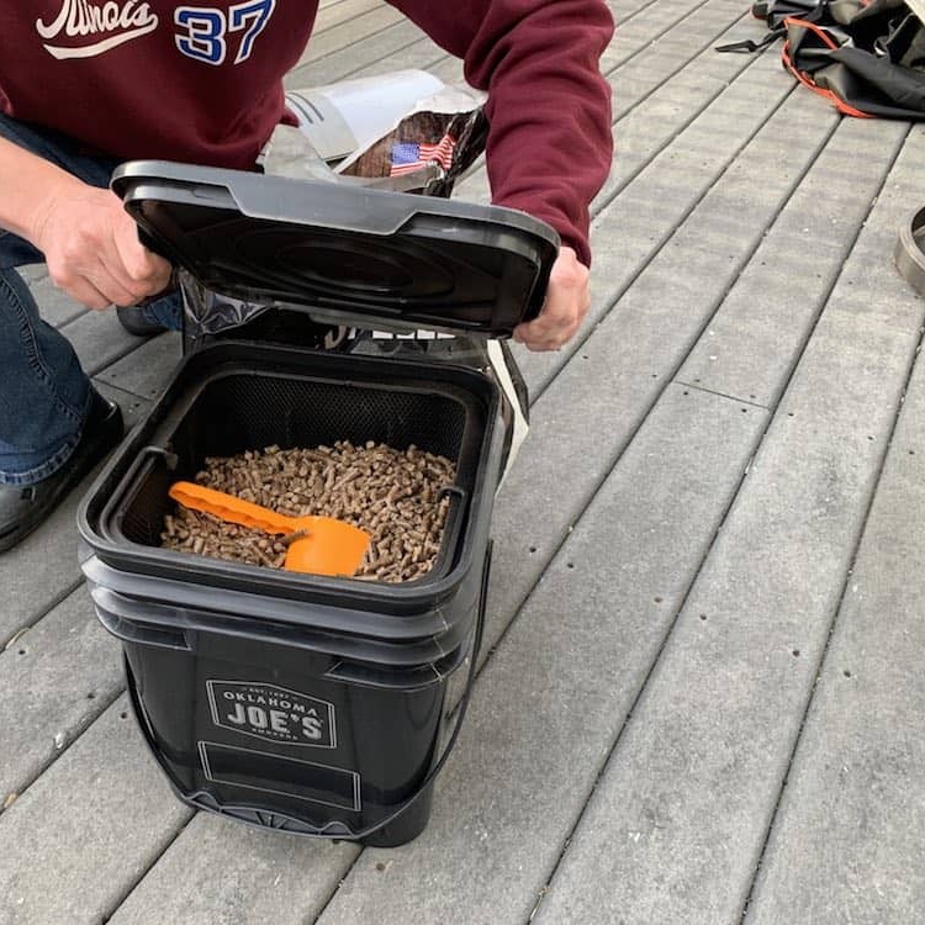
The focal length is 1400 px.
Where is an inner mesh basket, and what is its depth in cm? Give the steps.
Position in the image: (294, 427)
Endpoints: (133, 486), (461, 402)
Span in pixels = √((461 - 133)² + (486 - 402)²) = 339 px
Physical span ≈ 26.8 cm
Depth = focal length · physical span / span in pixels = 1400 · 26.8 / 339 = 110.7 cm
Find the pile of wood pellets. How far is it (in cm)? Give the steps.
Position in the image: (328, 492)
Endpoints: (165, 519), (449, 502)
Span in pixels = √((449 - 165)² + (519 - 502)²) = 285 px
Physical span ≈ 22.0 cm
Depth = focal length · physical span / span in pixels = 1400 · 22.0 / 285 = 108.1 cm
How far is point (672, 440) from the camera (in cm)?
146.4
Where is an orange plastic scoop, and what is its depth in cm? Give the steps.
Position in the image: (304, 549)
Endpoints: (168, 490), (360, 559)
Span in pixels = √((360 - 168)² + (559 - 490)²) = 204 px
Physical span ≈ 15.0 cm
Depth = focal length · physical span / span in pixels = 1400 · 15.0 / 204 = 102.9 cm
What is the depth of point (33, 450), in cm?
135.3
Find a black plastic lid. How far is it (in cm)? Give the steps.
Position in the image: (342, 246)
Endpoints: (112, 186), (545, 283)
Span in pixels = √((545 - 112)² + (283 - 186)²) = 444 px
Physical span ≈ 28.9 cm
Depth = focal length · physical span / span in pixels = 1400 · 28.9 / 444 = 91.1 cm
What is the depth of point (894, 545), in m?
1.325
